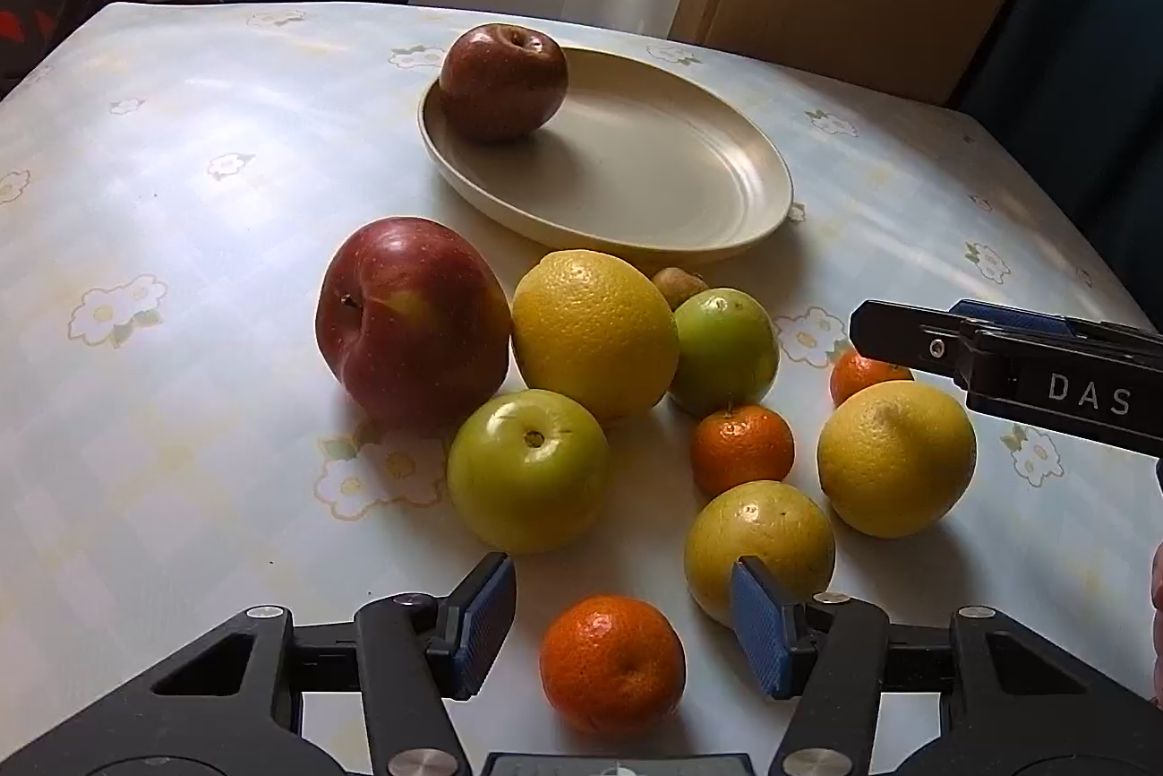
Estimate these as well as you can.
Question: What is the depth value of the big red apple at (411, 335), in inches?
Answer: The depth is 7.1 in.

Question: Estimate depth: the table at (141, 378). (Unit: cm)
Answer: Close to 19.7 cm.

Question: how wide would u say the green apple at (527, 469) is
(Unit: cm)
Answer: Roughly 4.7 cm.

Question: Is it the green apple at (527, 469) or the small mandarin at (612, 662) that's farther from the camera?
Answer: That's the green apple.

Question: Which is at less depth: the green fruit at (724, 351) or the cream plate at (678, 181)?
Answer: Looks like the green fruit.

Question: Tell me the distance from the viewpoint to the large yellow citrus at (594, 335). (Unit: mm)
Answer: 202 mm, roughly.

